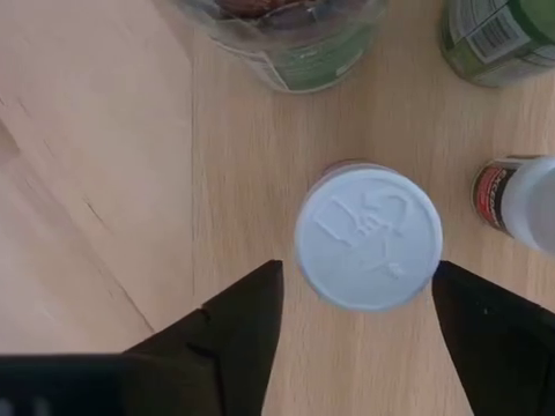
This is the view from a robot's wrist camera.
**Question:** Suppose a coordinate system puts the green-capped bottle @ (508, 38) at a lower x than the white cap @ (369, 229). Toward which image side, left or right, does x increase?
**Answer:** left

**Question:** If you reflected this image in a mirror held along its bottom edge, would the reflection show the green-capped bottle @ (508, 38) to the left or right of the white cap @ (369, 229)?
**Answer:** right

